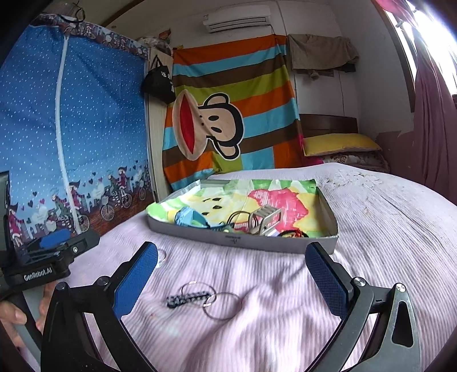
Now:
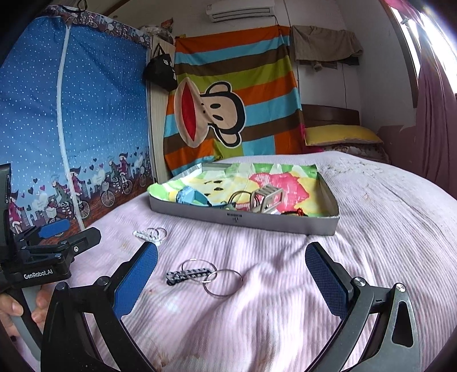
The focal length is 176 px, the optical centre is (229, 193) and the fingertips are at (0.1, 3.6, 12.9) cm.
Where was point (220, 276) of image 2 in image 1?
[220, 299]
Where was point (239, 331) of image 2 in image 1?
[237, 353]
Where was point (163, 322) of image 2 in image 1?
[164, 346]
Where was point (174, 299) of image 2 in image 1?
[174, 323]
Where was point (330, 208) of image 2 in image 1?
[329, 225]
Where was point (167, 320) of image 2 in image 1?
[168, 345]
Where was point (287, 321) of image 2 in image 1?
[284, 344]
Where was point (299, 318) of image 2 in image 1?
[297, 340]
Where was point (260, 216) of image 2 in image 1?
[258, 238]
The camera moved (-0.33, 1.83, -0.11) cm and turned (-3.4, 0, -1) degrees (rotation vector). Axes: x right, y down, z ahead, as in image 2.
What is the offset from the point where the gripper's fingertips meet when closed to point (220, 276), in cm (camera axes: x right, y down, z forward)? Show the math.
Same point in image 1: (220, 299)
Lens distortion: too large to triangulate
Depth by eye ≈ 19.4 cm
Right of the camera ≈ -1.0 cm
Down from the camera ≈ 9.9 cm
From the fingertips = (right, down, depth) - fingertips = (-1.0, 9.9, 19.4) - (0.1, 3.6, 12.9) = (-1.1, 6.3, 6.5) cm
If I closed now, would that point be between the fingertips? no
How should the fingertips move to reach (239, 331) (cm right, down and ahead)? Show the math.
Same point in image 1: (237, 353)
Lens distortion: too large to triangulate
Depth by eye ≈ 11.6 cm
Right of the camera ≈ 0.8 cm
Down from the camera ≈ 11.8 cm
From the fingertips = (right, down, depth) - fingertips = (0.8, 11.8, 11.6) - (0.1, 3.6, 12.9) = (0.7, 8.2, -1.3) cm
If I closed now, would that point be between the fingertips? no
